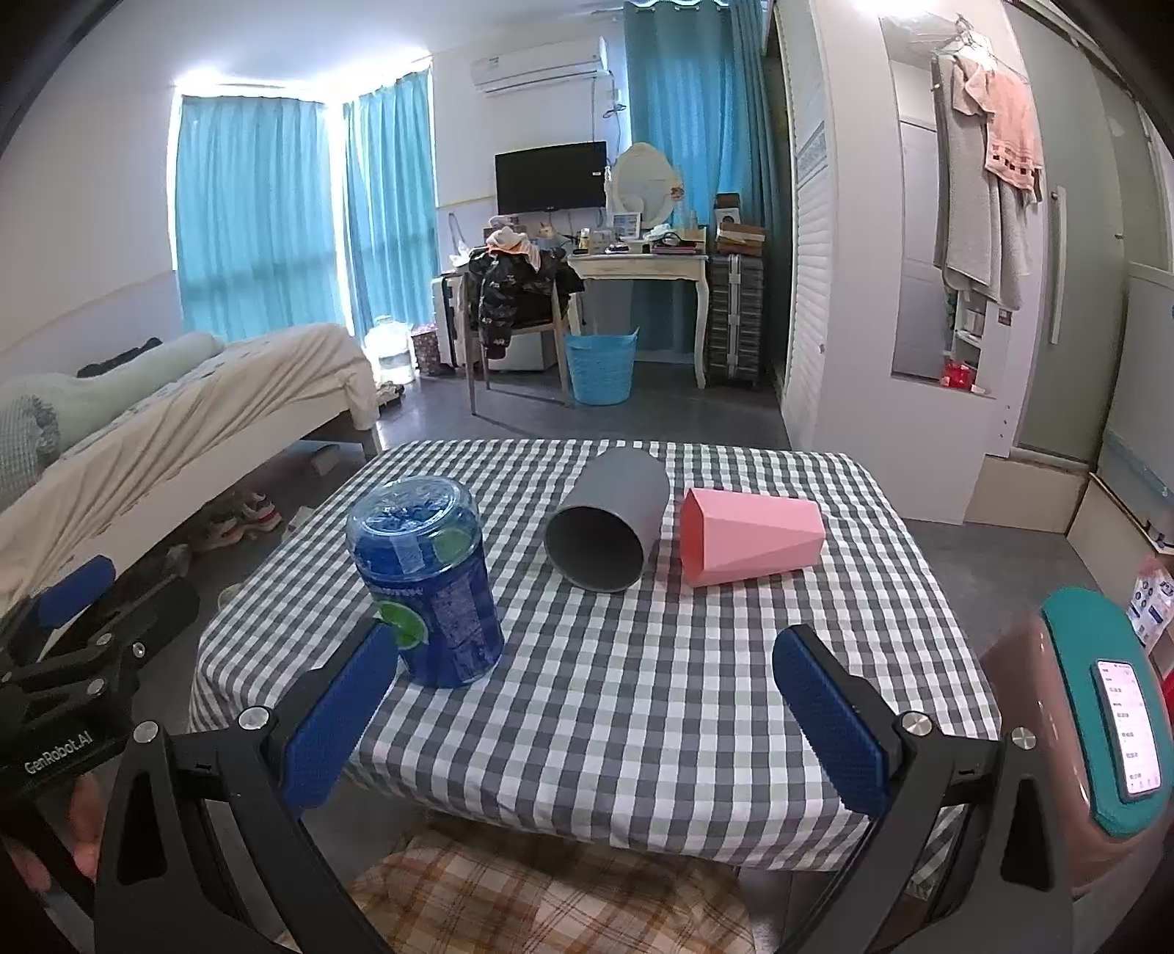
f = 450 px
Operator: If a cursor that belongs on the grey cup sat on the blue bottle at (413, 534) instead, which way would it be off, left or right?
Robot: left
Operator: Would a camera move just long enough to touch the grey cup be too short to touch the blue bottle at (413, 534)?
Robot: no
Operator: Pulled directly away from the camera, would the blue bottle at (413, 534) lead the way ahead of the grey cup?
Robot: no
Operator: Drawing a vertical line through the grey cup, how many of the blue bottle at (413, 534) and the grey cup lie strictly to its right in the picture: one or none?
Robot: none
